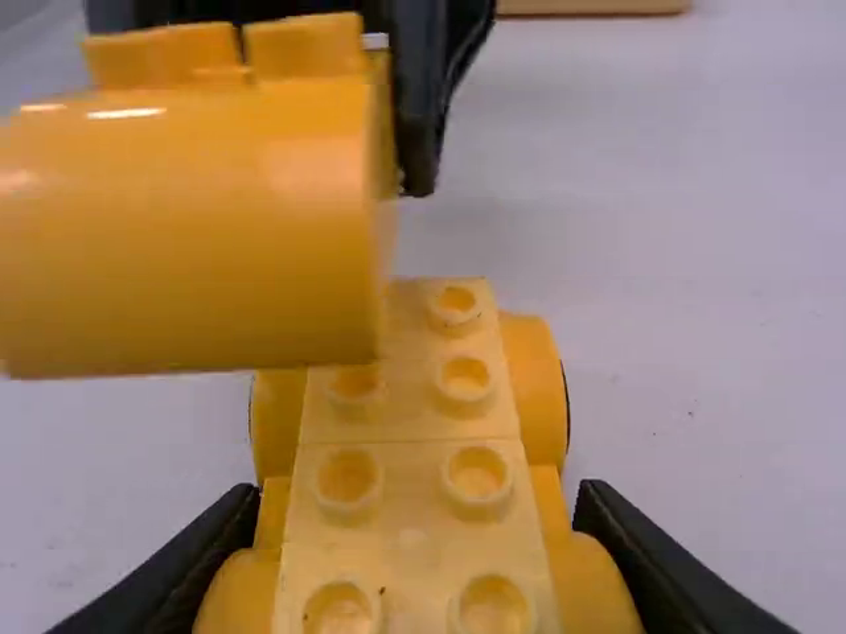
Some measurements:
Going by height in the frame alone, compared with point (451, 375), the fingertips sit lower.
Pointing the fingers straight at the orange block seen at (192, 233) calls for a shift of 2 cm left and 6 cm up.
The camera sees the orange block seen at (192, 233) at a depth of 4 cm.
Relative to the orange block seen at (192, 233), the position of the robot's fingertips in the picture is lower.
